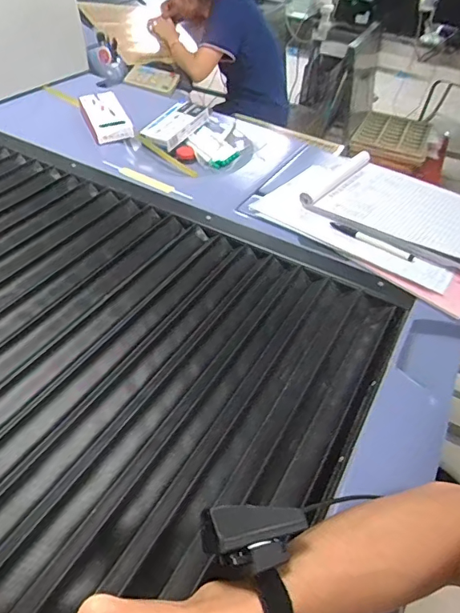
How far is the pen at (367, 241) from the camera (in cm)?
69.8
